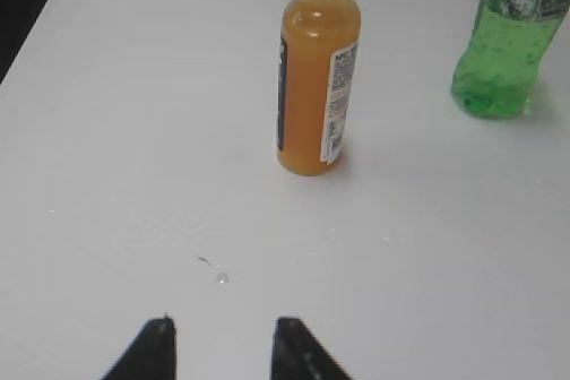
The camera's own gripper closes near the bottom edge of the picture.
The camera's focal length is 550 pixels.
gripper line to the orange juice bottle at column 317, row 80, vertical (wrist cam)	Up: 1.0 in
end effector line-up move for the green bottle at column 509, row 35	Right: 8.5 in and up: 2.0 in
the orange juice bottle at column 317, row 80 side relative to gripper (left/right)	Right
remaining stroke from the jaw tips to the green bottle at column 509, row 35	13.1 in
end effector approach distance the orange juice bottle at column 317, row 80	10.9 in
